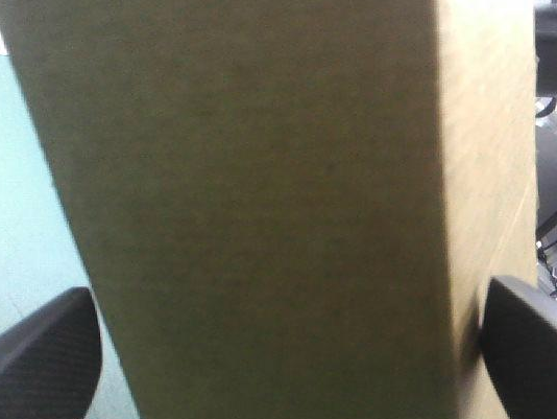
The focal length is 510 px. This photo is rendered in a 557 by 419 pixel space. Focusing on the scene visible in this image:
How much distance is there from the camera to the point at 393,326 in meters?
0.10

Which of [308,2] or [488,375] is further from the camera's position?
[488,375]

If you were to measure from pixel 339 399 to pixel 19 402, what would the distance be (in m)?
0.06

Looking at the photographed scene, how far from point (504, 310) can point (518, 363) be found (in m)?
0.01

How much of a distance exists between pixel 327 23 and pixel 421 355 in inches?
2.58

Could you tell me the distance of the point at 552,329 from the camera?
9.3cm

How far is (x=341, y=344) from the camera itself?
4.21 inches

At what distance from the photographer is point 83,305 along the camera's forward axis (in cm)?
11.2

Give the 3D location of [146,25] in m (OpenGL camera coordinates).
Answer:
(-0.023, 0.032, -0.089)

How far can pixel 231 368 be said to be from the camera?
4.61 inches

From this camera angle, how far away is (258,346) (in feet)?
0.37

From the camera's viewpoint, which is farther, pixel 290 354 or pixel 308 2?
pixel 290 354

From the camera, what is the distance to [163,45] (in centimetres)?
8.9

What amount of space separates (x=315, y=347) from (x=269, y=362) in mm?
11

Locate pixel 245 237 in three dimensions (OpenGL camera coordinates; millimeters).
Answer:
(-6, -6, -102)

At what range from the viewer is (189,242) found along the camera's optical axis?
0.346 ft

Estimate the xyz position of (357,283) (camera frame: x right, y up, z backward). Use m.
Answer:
(0.015, -0.014, -0.100)

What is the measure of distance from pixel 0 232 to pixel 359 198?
0.40m

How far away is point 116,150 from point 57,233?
392 mm

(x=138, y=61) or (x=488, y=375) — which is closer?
(x=138, y=61)

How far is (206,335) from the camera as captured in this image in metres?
0.12
